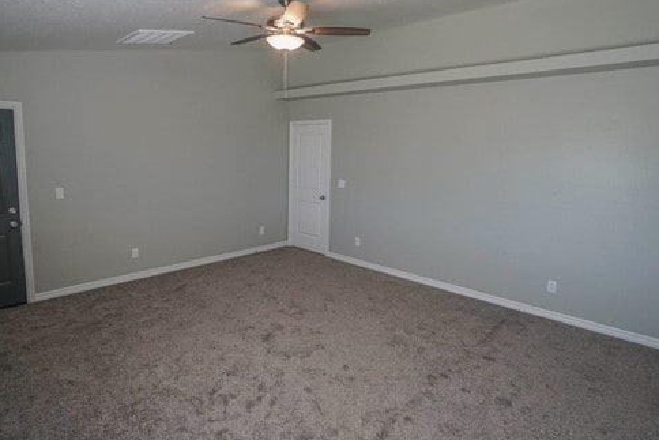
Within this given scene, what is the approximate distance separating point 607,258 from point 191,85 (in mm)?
4974

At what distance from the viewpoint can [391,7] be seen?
363 cm

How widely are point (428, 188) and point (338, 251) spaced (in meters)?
1.76

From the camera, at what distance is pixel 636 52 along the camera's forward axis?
3246 millimetres

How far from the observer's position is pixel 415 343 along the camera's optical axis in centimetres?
358

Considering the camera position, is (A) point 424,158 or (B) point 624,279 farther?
(A) point 424,158

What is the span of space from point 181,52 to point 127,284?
2.96 meters

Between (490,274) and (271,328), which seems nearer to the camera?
(271,328)

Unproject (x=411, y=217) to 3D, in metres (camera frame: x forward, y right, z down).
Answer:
(5.14, 1.02, -0.05)

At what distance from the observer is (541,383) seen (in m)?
3.07

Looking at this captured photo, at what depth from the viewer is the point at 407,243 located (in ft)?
17.1

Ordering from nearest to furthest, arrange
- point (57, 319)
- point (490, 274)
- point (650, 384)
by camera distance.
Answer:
1. point (650, 384)
2. point (57, 319)
3. point (490, 274)

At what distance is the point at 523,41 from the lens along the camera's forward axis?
3.89 meters

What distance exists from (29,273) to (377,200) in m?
4.15

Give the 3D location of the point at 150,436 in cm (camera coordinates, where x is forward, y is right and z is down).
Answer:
(235, -106, 127)

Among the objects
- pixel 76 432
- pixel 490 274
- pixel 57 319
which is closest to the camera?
pixel 76 432

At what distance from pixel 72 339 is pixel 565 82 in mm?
5007

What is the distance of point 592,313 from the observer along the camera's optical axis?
13.1ft

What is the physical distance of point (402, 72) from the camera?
15.5 feet

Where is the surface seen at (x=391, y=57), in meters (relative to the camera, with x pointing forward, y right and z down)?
(4.83, 0.74, -1.98)

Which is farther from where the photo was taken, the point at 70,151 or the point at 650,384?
the point at 70,151

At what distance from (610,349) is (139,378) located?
3.83m

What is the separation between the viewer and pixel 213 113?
17.6ft
